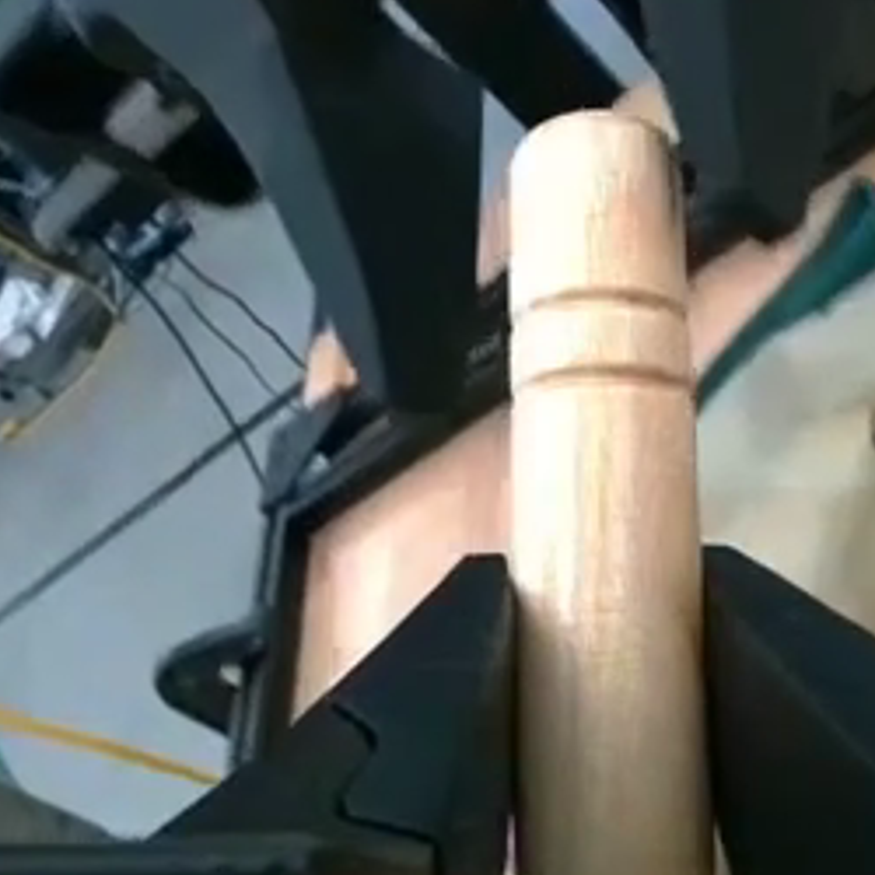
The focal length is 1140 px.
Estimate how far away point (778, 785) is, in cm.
7.8
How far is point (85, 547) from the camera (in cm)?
323.0
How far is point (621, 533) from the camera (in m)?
0.093
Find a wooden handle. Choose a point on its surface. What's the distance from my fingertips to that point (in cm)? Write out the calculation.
Where the fingertips would meet: at (587, 590), depth ≈ 11.0 cm
Wooden handle: at (617, 817), depth ≈ 8.6 cm
Forward = object depth − fingertip depth = 8.6 − 11.0 = -2.4 cm
Right of the fingertips ≈ 0.0 cm
Down from the fingertips ≈ 1.3 cm
Straight-line distance = √(forward² + right² + down²) = √((-2.4)² + 0.0² + 1.3²) = 2.7 cm
